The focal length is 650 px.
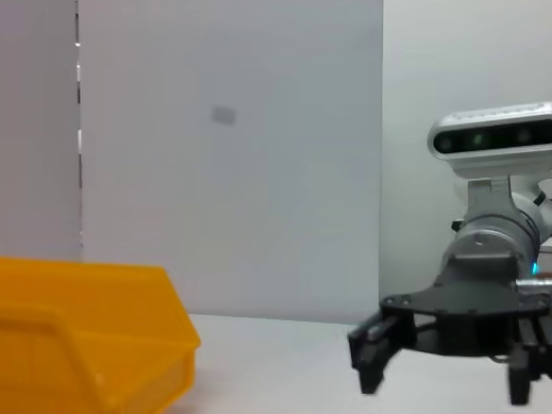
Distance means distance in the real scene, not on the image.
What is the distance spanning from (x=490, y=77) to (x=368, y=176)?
77.78 inches

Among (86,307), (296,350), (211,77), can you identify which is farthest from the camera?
(211,77)

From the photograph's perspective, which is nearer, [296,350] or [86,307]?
[86,307]

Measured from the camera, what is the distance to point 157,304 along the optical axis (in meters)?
0.54

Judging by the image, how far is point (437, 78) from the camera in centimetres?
260.7

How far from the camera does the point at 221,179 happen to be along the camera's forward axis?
0.84 metres

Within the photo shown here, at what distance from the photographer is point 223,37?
0.82 meters

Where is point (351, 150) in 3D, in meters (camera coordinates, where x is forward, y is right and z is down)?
(0.804, 0.094, -0.070)

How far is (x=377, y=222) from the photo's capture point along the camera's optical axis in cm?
80.9

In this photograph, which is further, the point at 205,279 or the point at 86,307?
the point at 205,279

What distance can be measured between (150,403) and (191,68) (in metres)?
0.48

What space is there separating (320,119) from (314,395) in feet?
1.17

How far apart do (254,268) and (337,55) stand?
290 mm

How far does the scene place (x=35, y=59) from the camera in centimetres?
77.1

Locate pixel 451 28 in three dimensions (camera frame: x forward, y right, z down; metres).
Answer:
(2.578, 0.702, -0.717)

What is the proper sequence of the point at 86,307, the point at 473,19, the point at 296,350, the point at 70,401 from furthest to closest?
1. the point at 473,19
2. the point at 296,350
3. the point at 86,307
4. the point at 70,401

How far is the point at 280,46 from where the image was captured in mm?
804

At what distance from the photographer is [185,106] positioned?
0.84 metres

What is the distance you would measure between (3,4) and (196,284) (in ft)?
1.32

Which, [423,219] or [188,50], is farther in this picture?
[423,219]

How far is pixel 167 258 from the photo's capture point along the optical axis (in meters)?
0.86

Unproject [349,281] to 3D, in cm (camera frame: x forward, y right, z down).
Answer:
(82.2, 9.3, 9.5)

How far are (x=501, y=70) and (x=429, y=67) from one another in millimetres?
281
